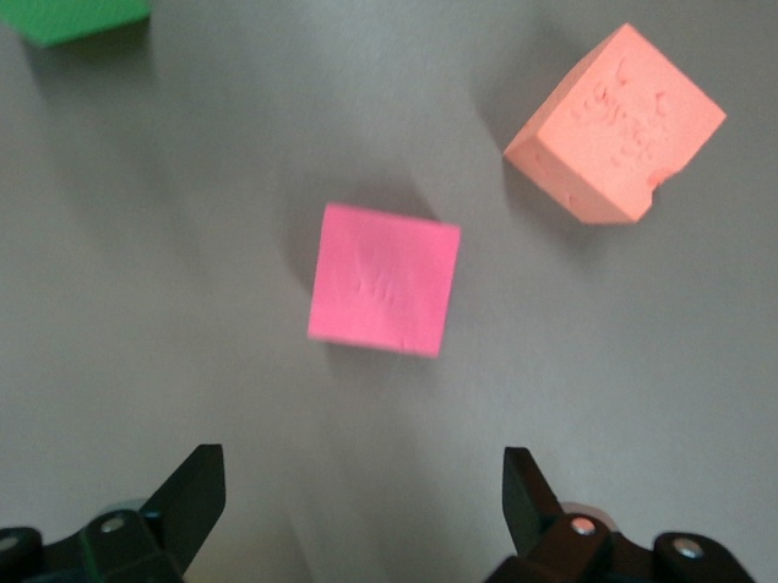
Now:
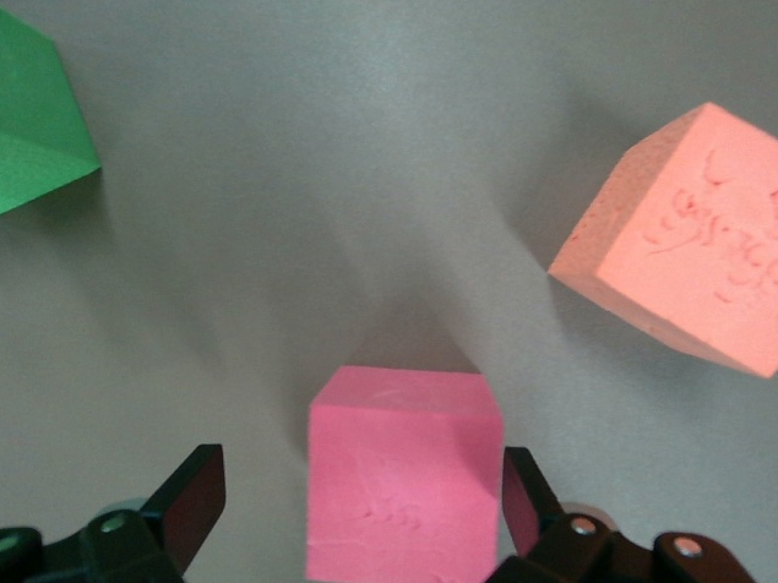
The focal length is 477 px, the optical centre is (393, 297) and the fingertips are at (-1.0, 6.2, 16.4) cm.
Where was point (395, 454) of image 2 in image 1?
[382, 248]
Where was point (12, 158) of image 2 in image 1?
out of view
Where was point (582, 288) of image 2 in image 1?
[526, 164]
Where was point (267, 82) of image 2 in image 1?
out of view
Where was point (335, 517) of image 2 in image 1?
[333, 289]
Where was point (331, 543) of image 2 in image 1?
[329, 307]
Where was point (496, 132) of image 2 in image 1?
[479, 39]
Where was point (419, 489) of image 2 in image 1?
[396, 274]
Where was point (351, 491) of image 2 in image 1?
[347, 272]
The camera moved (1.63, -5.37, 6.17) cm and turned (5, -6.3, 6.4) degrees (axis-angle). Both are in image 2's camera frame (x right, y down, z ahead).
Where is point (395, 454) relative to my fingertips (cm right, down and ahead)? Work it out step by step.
In image 1: (382, 248)
Lens distortion: small
Corrected for the turn = (382, 248) rotated by (-5, 6.3, -6.4) degrees = (431, 288)
Parallax in y = 288 - 454 = -166 px
Pixels from centre = 288 - 297 = -9 px
Depth = (focal length * move down - pixels from centre * move ahead) / parallax = (477 * (-5.37) - (-9) * 6.17) / (-166) = (-2561.49 - (-55.53)) / (-166) = -2505.96 / (-166) = 15.1 cm
Right of the camera = (x - centre x) * depth / focal length = (395 - 393) * 15.1 / 477 = 0.1 cm
Down from the camera = (y - centre y) * depth / focal length = (454 - 297) * 15.1 / 477 = 5.0 cm
Offset = (right, down, depth) - fingertips = (0.1, 5.0, 15.1) - (-1.0, 6.2, 16.4) = (1.1, -1.2, -1.3) cm
Between the fingers? maybe
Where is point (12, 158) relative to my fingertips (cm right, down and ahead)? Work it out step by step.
In image 1: out of view, so can't triangulate
Estimated depth ~ 17.7 cm
Right of the camera ~ -14.3 cm
Down from the camera ~ -5.2 cm
Offset = (right, down, depth) - fingertips = (-14.3, -5.2, 17.7) - (-1.0, 6.2, 16.4) = (-13.3, -11.4, 1.3) cm
Between the fingers? no
